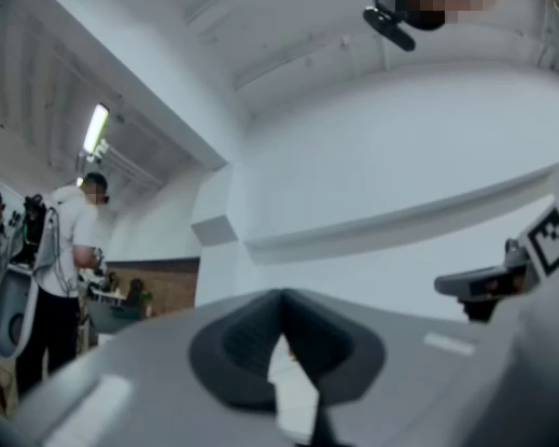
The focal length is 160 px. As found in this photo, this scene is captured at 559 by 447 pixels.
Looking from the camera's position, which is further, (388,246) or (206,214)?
(206,214)

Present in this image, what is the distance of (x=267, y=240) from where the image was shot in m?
1.092

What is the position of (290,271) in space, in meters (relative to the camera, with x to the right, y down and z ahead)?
(0.070, 0.318, 1.045)

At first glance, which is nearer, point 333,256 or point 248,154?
point 333,256

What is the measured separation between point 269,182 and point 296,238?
0.477 metres

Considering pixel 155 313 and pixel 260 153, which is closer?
pixel 260 153

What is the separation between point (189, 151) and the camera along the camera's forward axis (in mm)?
1135

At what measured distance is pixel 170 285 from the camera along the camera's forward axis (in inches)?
63.83

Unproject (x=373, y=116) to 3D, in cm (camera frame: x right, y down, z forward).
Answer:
(73.1, -81.3, 99.7)

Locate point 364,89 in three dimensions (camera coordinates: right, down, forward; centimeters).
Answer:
(82.5, -126.6, 115.3)

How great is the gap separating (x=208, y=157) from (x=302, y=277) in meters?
1.167

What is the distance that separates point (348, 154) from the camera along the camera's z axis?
3.221 ft

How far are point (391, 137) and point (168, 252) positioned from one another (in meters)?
2.319

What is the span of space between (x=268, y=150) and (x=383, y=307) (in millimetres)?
1451

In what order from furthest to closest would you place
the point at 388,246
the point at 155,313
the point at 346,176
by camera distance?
the point at 155,313 → the point at 346,176 → the point at 388,246

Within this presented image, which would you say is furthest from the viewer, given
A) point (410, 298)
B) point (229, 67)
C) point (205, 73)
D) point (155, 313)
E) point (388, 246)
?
point (155, 313)

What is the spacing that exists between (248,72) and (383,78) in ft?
4.979

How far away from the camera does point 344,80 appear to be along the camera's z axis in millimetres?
1352

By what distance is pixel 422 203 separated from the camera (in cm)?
67.4

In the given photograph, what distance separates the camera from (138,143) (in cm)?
196.6

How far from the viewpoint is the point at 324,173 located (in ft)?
3.326

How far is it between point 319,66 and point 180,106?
1454mm

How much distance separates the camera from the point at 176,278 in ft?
5.306
